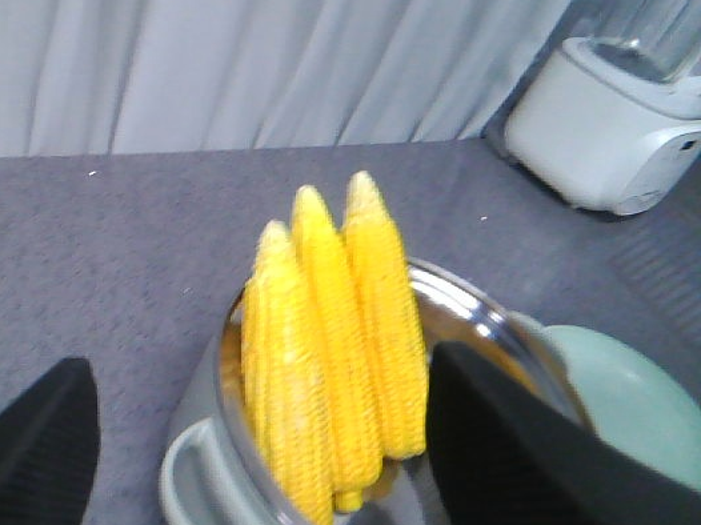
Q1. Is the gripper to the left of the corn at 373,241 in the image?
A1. yep

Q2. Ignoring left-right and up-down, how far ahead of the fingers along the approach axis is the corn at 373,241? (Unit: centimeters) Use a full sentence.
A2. To be level with the corn at 373,241, the gripper must still advance 29.1 centimetres.

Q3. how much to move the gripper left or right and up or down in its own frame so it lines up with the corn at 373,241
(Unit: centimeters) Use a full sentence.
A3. The sideways and vertical offset from the gripper's axis to the corn at 373,241 is 8.0 centimetres to the right and 9.4 centimetres down.

